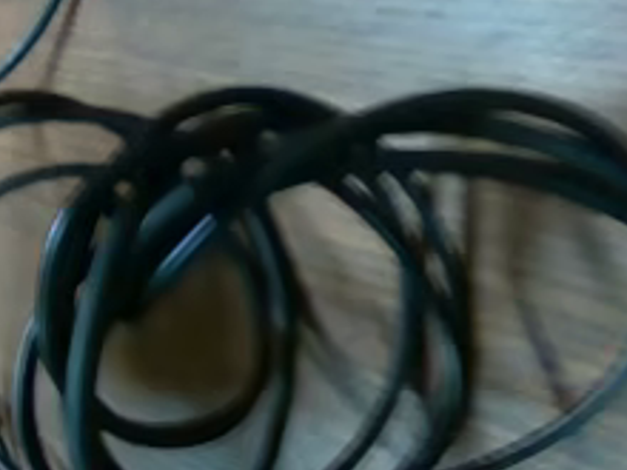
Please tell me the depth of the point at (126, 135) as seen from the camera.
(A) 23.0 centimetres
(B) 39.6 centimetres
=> (A)
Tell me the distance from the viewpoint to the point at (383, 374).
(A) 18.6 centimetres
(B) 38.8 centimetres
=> (A)
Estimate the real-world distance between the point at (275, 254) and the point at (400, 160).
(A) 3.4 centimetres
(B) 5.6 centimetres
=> (B)
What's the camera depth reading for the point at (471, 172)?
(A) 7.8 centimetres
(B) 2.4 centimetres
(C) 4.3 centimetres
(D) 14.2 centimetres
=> (D)
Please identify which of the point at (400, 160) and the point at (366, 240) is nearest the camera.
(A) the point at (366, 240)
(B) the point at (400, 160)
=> (B)
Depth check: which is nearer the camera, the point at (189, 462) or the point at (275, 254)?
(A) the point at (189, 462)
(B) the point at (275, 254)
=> (B)
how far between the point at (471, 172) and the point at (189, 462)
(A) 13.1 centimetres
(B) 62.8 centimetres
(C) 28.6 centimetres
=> (A)
